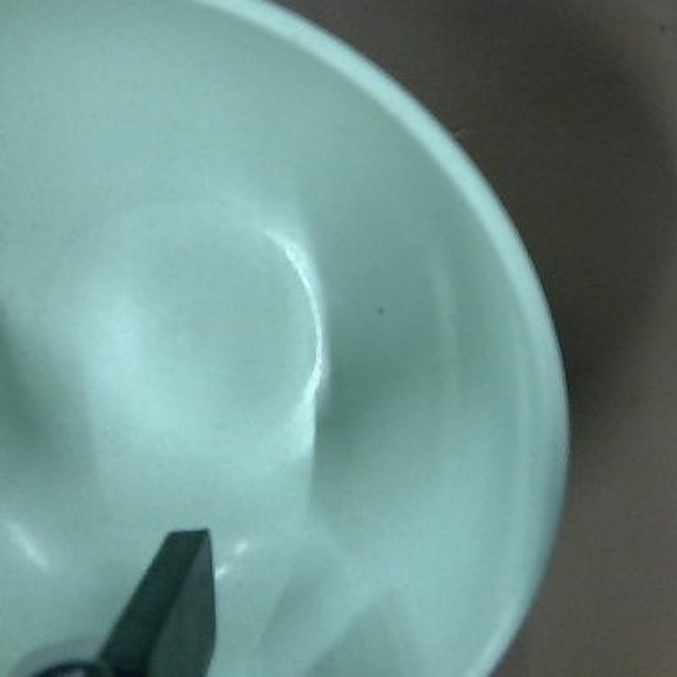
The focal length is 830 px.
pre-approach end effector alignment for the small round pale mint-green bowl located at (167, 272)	5.7 cm to the left and 5.4 cm up.
